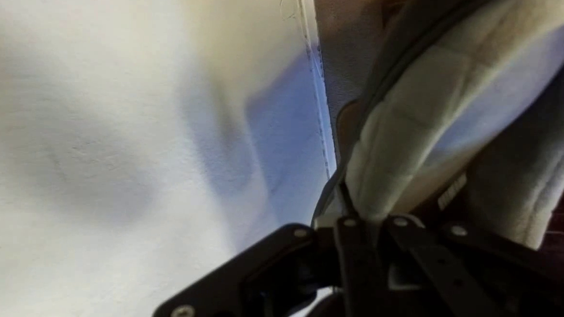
Pixel 68,26 is how far from pixel 87,93?
a: 7 centimeters
b: 11 centimeters
Answer:
a: 7 centimeters
Compute the depth of pixel 116,33 in camera coordinates.
a: 42 centimeters
b: 15 centimeters
c: 25 centimeters
d: 9 centimeters
Answer:
a: 42 centimeters
How far off is pixel 107,103 from whoever took this picture?
a: 41 centimeters
b: 19 centimeters
Answer:
a: 41 centimeters
Please compute the straight-line distance between pixel 131,62 and pixel 355,225.
a: 25 centimeters
b: 40 centimeters
Answer:
b: 40 centimeters
When you look at this photo, can you tell me which of the two, pixel 355,225 or pixel 87,93, is positioned farther away from the camera that took it?
a: pixel 87,93
b: pixel 355,225
Answer:
a: pixel 87,93
